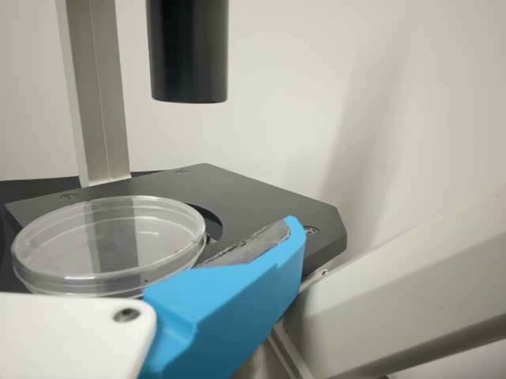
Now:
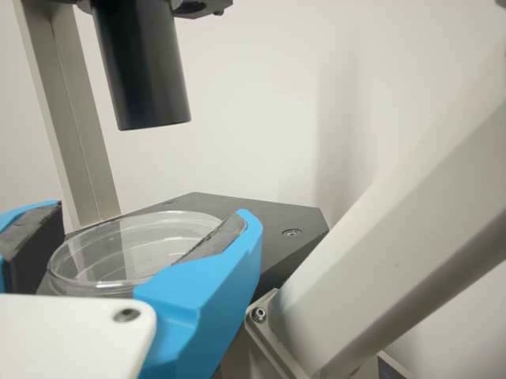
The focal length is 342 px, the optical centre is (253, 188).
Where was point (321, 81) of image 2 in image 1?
[339, 116]
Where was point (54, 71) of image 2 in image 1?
[88, 67]
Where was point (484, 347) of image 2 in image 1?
out of view
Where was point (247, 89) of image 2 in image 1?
[264, 109]
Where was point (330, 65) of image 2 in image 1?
[350, 103]
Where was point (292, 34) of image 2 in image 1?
[318, 66]
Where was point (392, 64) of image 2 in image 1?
[411, 115]
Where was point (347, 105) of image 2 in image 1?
[361, 144]
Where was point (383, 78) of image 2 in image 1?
[399, 126]
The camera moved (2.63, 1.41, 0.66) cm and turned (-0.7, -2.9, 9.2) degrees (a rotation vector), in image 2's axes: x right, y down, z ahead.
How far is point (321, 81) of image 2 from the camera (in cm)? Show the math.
Same point in image 1: (339, 116)
Lens distortion: small
Without the rotation = (339, 116) rotated by (0.7, 2.9, -9.2) degrees = (345, 96)
Parallax in x = 345 - 321 = 24 px
Pixels from centre = 345 - 253 = 92 px
Depth = (focal length · move right - pixels from centre · move ahead) / parallax = (342 · 2.63 - 92 · 0.66) / 24 = (899.46 - 60.72) / 24 = 838.74 / 24 = 34.9 cm
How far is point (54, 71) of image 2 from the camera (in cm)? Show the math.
Same point in image 1: (88, 67)
Lens distortion: small
Without the rotation = (88, 67) rotated by (0.7, 2.9, -9.2) degrees = (91, 91)
Parallax in x = 91 - 54 = 37 px
Pixels from centre = 91 - 253 = -162 px
Depth = (focal length · move right - pixels from centre · move ahead) / parallax = (342 · 2.63 - (-162) · 0.66) / 37 = (899.46 - (-106.92)) / 37 = 1006.38 / 37 = 27.2 cm
